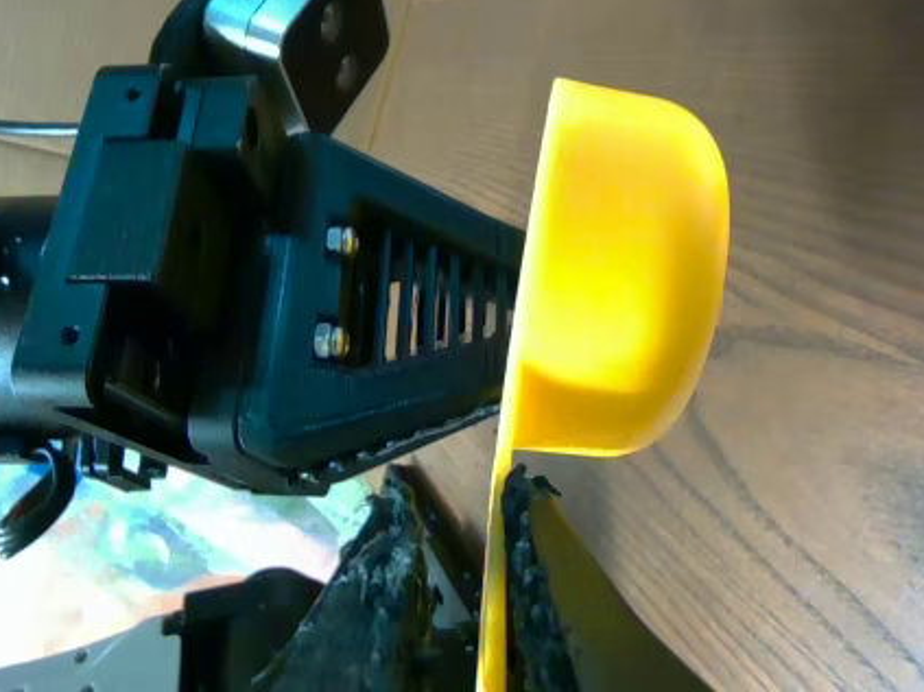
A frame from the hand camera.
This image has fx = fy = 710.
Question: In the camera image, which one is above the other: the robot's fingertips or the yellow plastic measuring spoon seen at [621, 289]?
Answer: the yellow plastic measuring spoon seen at [621, 289]

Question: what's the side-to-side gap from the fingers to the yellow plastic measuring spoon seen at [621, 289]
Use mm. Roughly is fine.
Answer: 28 mm right

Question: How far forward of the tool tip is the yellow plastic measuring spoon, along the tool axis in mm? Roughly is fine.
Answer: ~26 mm

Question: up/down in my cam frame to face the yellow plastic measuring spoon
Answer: up

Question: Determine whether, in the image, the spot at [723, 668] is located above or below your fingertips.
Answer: below

